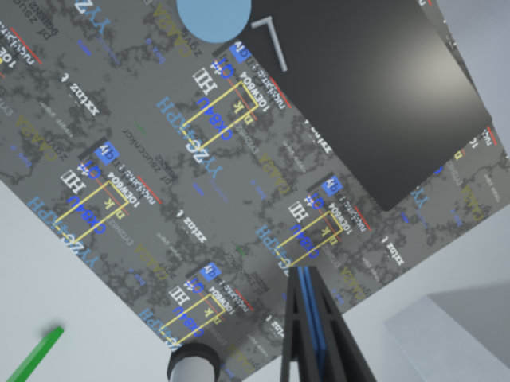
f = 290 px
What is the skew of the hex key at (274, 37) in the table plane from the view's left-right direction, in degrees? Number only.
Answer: 69
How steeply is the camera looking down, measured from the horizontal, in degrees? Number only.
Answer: 75
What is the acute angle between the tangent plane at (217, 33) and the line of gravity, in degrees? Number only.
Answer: 90
